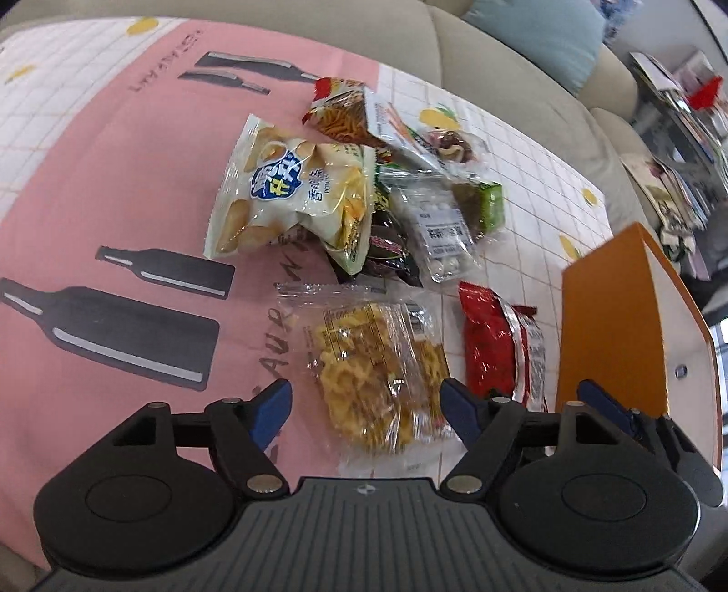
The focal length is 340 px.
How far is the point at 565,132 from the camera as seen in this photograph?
566 mm

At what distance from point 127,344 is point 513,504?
0.20 meters

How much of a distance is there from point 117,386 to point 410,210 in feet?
0.77

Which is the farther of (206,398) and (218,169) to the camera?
(218,169)

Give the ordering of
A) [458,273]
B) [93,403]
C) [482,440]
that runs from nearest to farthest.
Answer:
[482,440]
[93,403]
[458,273]

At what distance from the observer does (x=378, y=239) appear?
0.710 ft

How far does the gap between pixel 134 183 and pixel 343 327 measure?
0.19m

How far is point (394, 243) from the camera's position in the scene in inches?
8.67

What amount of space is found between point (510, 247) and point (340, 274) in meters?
0.20

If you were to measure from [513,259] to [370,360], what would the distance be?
21.1cm

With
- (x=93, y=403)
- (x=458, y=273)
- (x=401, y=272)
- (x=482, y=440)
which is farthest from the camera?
(x=458, y=273)

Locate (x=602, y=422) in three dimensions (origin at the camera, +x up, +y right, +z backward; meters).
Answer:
(-0.033, 0.067, -0.075)

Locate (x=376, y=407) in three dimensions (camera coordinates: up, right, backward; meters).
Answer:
(-0.055, 0.006, -0.176)

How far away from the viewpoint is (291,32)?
1.182ft

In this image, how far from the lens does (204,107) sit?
24.4cm

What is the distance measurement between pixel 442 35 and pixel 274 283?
2.380 ft

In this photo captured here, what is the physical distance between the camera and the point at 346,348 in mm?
186

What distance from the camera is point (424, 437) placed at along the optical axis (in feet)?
0.60

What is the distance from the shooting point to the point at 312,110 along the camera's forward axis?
243mm

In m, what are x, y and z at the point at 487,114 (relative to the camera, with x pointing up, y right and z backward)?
(0.299, 0.191, -0.446)

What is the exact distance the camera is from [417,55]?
1.509ft

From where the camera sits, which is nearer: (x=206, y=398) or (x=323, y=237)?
(x=206, y=398)

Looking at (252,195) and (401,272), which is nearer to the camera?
(252,195)
